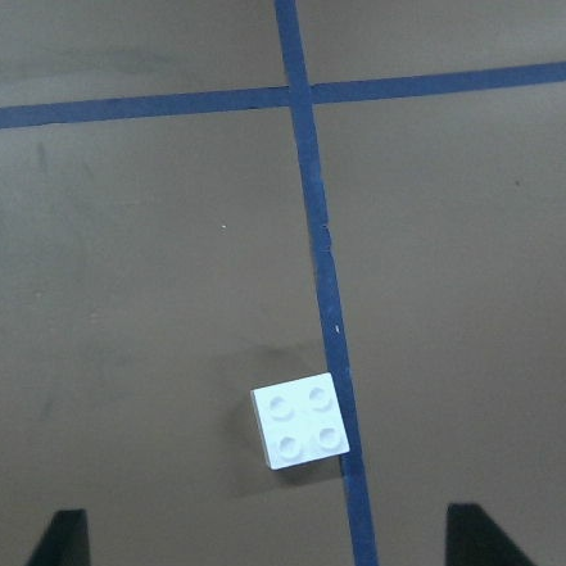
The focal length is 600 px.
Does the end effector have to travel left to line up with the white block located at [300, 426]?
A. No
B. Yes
A
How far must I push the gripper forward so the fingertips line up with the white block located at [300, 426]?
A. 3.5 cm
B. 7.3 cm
B
